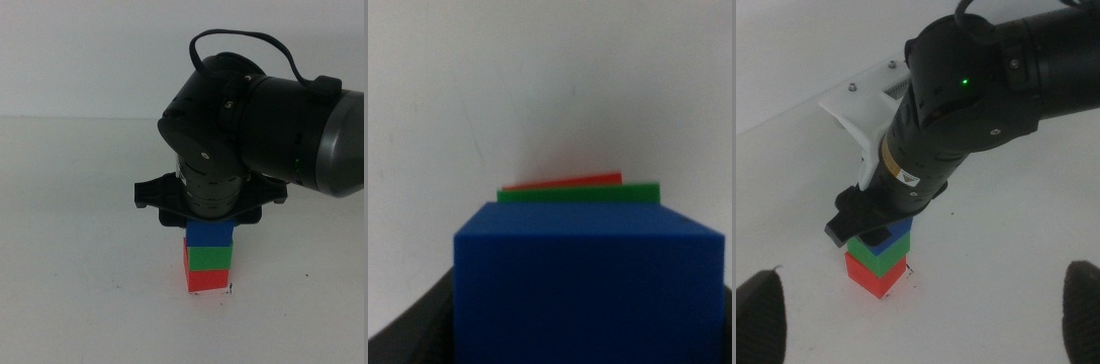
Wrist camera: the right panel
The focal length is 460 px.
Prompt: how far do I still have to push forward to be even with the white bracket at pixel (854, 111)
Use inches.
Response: Around 9.8 in forward.

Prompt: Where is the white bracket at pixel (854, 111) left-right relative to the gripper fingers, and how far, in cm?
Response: Something like 4.5 cm to the left.

